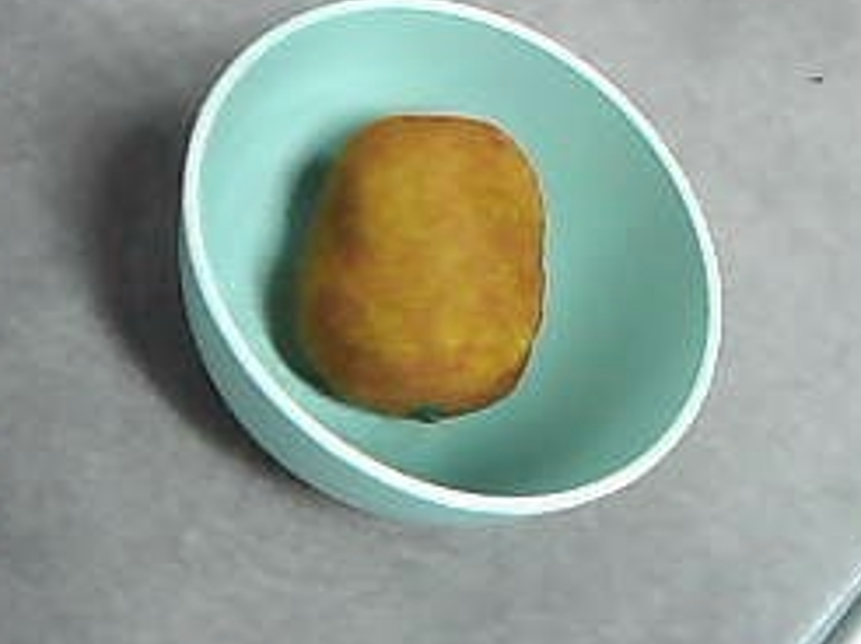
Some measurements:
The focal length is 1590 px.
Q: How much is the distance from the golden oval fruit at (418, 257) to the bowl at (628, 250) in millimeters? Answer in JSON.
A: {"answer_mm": 62}
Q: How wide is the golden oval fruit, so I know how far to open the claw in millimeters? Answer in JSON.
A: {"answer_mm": 54}
